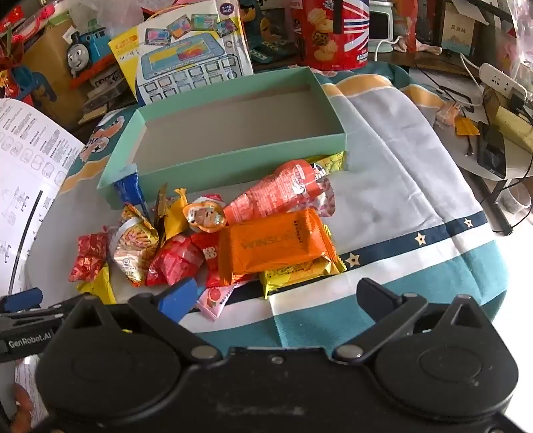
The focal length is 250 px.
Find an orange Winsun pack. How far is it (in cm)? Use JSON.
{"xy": [293, 238], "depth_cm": 23.9}
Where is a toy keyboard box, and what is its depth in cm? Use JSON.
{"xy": [186, 48], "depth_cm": 43.1}
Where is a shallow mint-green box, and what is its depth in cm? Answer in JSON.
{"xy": [228, 133], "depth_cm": 41.5}
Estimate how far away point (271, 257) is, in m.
0.231
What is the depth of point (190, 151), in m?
0.402
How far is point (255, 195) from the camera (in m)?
0.283
